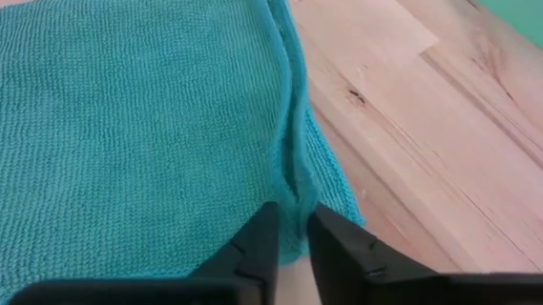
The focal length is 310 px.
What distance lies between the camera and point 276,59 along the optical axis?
155 millimetres

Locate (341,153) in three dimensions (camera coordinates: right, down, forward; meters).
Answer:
(0.034, 0.001, 0.155)

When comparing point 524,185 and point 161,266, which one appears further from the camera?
point 524,185

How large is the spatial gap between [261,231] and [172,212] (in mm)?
59

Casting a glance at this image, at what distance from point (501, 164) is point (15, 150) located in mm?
230

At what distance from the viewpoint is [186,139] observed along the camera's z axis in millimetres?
137

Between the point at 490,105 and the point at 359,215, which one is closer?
the point at 359,215

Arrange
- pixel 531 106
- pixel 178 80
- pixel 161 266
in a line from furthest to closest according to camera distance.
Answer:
pixel 531 106
pixel 178 80
pixel 161 266

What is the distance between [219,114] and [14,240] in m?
0.093

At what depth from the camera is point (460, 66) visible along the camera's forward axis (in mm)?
188

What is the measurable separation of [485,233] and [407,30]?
4.91 inches

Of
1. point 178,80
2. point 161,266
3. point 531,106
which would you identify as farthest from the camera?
point 531,106

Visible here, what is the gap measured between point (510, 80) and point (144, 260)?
0.222m

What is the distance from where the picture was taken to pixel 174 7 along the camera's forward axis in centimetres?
15.9

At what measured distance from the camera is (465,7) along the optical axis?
0.210m

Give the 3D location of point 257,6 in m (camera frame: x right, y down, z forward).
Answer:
(-0.008, -0.078, 0.166)

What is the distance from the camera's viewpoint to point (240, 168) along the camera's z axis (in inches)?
5.29

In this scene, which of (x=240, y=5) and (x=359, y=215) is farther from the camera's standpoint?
(x=240, y=5)

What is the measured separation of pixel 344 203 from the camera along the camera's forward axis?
0.422 feet

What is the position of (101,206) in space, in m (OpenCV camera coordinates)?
(-0.068, 0.021, 0.120)

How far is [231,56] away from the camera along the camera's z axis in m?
0.154

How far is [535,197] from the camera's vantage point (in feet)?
0.525

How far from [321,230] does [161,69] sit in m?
0.108
